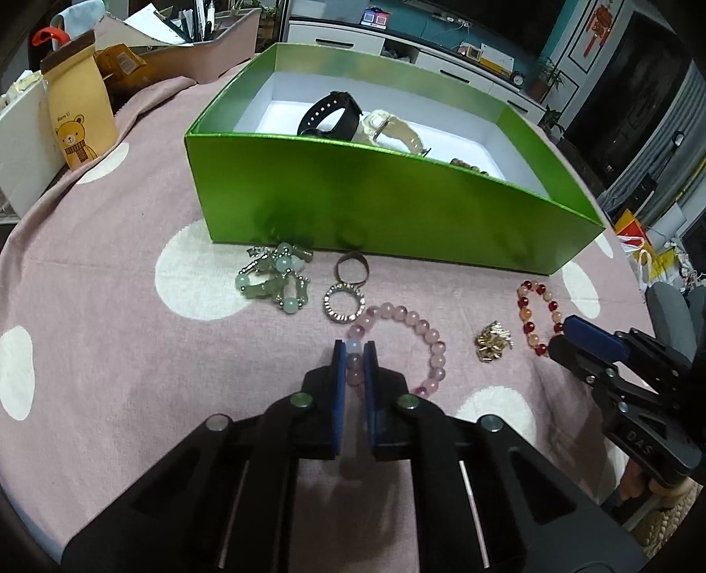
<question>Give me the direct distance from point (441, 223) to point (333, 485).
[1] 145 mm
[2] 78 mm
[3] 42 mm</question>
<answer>1</answer>
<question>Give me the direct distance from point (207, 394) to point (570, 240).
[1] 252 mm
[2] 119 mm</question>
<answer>1</answer>
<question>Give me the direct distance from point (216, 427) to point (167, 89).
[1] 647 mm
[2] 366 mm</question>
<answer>2</answer>
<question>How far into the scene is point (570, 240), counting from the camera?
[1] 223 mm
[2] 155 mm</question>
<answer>2</answer>
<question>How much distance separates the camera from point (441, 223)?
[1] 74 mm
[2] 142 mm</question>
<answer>2</answer>
